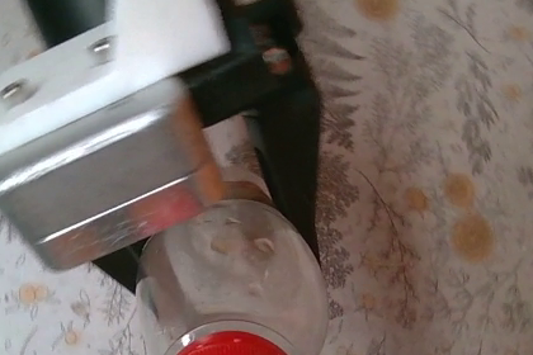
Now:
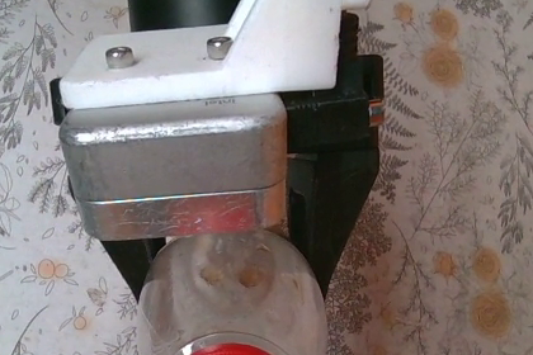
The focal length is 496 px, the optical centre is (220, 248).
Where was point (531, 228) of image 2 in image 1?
[498, 143]
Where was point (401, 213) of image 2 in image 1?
[363, 159]
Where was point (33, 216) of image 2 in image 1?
[2, 247]
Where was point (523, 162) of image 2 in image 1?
[478, 78]
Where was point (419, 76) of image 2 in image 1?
[354, 16]
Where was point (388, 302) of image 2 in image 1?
[367, 249]
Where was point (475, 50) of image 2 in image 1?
out of view
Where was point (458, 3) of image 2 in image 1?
out of view
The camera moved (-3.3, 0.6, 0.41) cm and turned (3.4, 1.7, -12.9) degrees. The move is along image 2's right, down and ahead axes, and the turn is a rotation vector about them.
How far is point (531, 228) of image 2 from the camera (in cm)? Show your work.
Match in image 1: (498, 143)
Lens distortion: small
With the camera's turn undone = (498, 143) rotated by (-3.4, -1.7, 12.9) degrees = (490, 236)
Disparity in x = 490 − 531 = -41 px
Pixels from centre = 490 − 220 = 270 px
Depth = (focal length × move right − pixels from centre × move ahead) ÷ disparity = (496 × (-3.3) − 270 × 0.41) ÷ (-41) = (-1636.8 − 110.7) ÷ (-41) = -1747.5 ÷ (-41) = 42.6 cm
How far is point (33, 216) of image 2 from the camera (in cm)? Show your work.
Match in image 1: (2, 247)
Lens distortion: small
With the camera's turn undone = (2, 247) rotated by (-3.4, -1.7, 12.9) degrees = (-13, 225)
Disparity in x = -13 − 33 = -46 px
Pixels from centre = -13 − 220 = -233 px
Depth = (focal length × move right − pixels from centre × move ahead) ÷ disparity = (496 × (-3.3) − (-233) × 0.41) ÷ (-46) = (-1636.8 − (-95.53)) ÷ (-46) = -1541.27 ÷ (-46) = 33.5 cm
